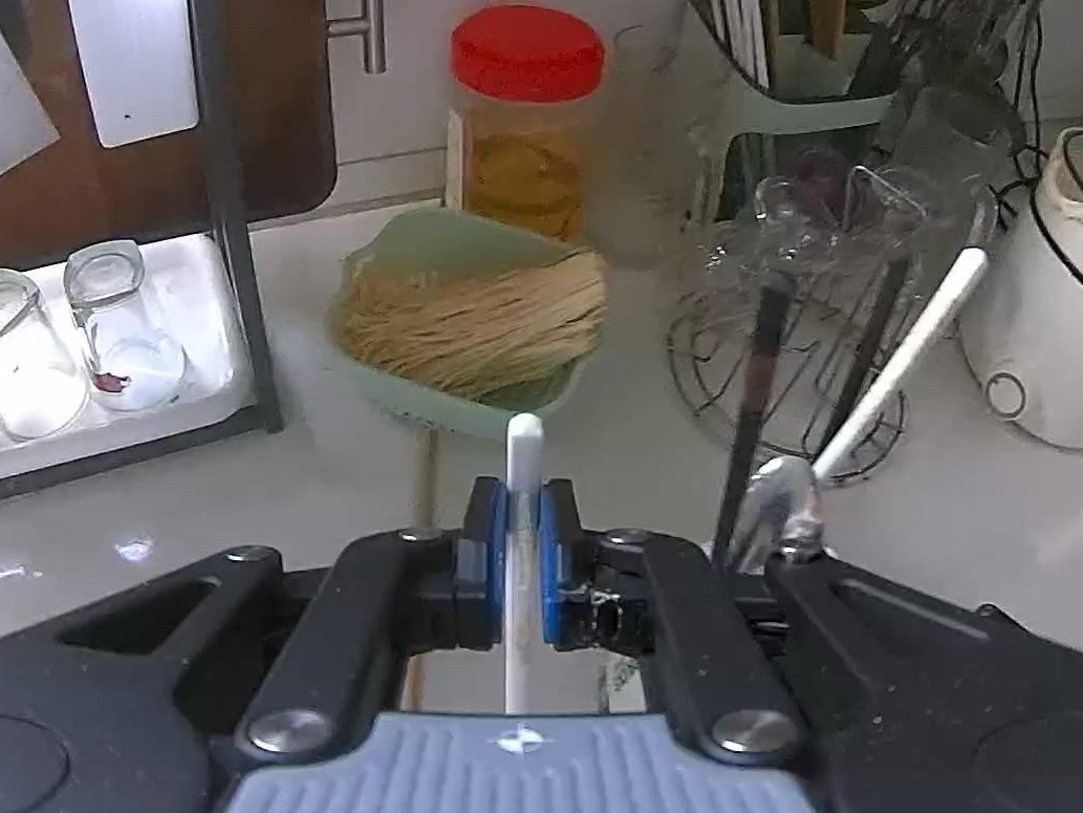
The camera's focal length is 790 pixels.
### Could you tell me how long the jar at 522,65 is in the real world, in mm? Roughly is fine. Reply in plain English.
It comes to about 138 millimetres.

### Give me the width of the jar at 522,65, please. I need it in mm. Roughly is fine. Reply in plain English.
Around 82 millimetres, I'd say.

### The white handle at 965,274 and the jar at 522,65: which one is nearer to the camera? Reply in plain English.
Should be the white handle.

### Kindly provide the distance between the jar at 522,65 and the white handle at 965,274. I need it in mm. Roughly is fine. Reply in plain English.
About 280 millimetres.

